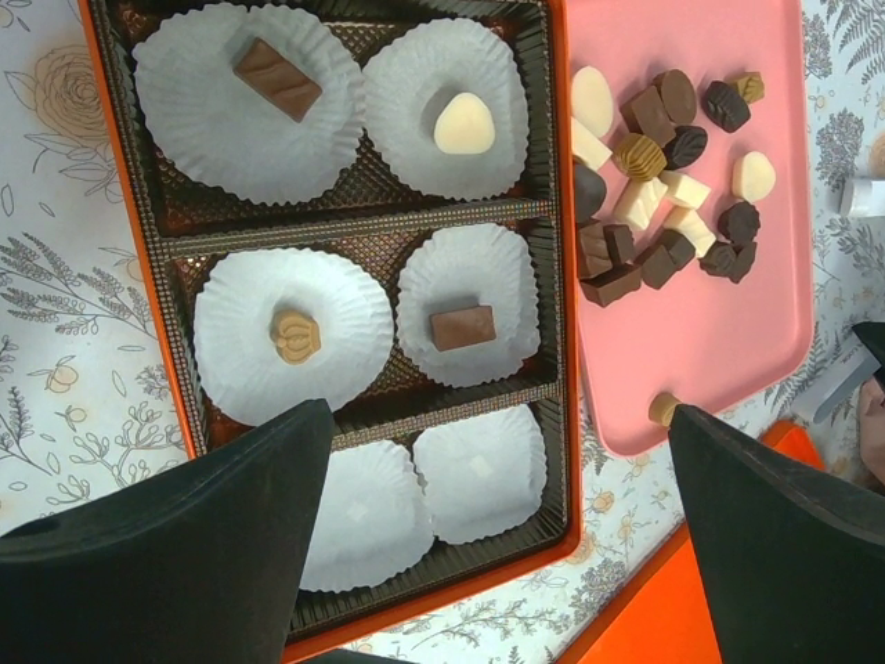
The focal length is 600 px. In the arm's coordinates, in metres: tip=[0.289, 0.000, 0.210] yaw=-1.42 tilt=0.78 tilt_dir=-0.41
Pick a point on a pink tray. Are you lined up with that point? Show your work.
Pink tray: pixel (701, 339)
Where the gripper would land, going straight down: (339, 300)
Gap right in the image ≈ 0.270 m
Gap up in the image ≈ -0.053 m
Image right, in the arm's axes = (cos(yaw), sin(yaw)) = (cos(-1.42), sin(-1.42)) = (0.150, -0.989)
Image up, in the arm's axes = (-sin(yaw), cos(yaw)) = (0.989, 0.150)
Move = gap right × image right + gap up × image up = 0.270 × (0.150, -0.989) + (-0.053) × (0.989, 0.150) = (-0.012, -0.275) m
Goal = tip + move = (0.289, 0.000) + (-0.012, -0.275) = (0.277, -0.275) m
Distance to move = √((-0.012)² + (-0.275)²) = 0.275 m
Lined up (within 0.02 m)? 0.275 ≥ 0.02, so no
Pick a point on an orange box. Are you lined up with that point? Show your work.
Orange box: pixel (397, 612)
Where the gripper would land, going straight down: (339, 300)
Gap right in the image ≈ 0.013 m
Gap up in the image ≈ -0.172 m
Image right, in the arm's axes = (cos(yaw), sin(yaw)) = (cos(-1.42), sin(-1.42)) = (0.150, -0.989)
Image up, in the arm's axes = (-sin(yaw), cos(yaw)) = (0.989, 0.150)
Move = gap right × image right + gap up × image up = 0.013 × (0.150, -0.989) + (-0.172) × (0.989, 0.150) = (-0.168, -0.039) m
Goal = tip + move = (0.289, 0.000) + (-0.168, -0.039) = (0.121, -0.039) m
Distance to move = √((-0.168)² + (-0.039)²) = 0.172 m
Lined up (within 0.02 m)? 0.172 ≥ 0.02, so no
